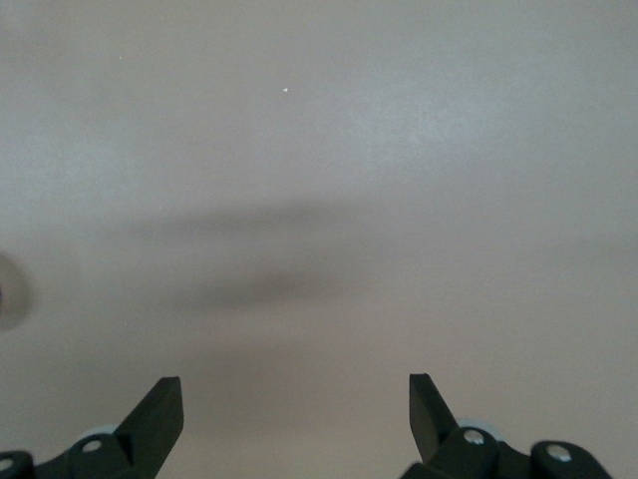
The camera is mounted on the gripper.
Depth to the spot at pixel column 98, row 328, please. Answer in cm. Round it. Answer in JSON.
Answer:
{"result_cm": 55}
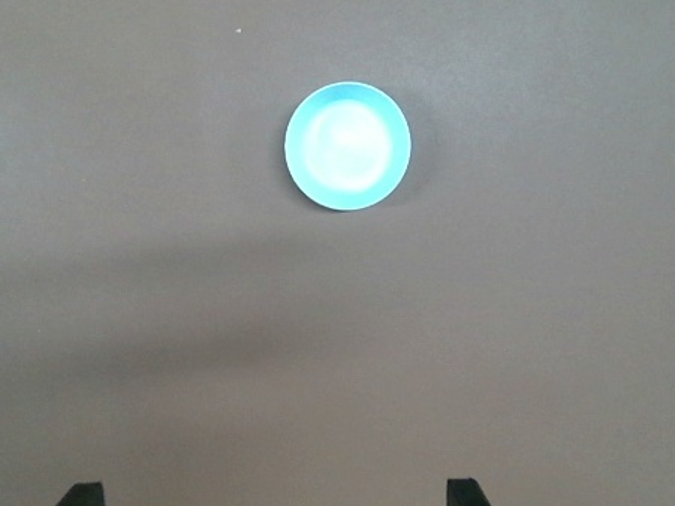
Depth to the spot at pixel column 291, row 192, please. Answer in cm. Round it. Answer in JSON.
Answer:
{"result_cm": 61}
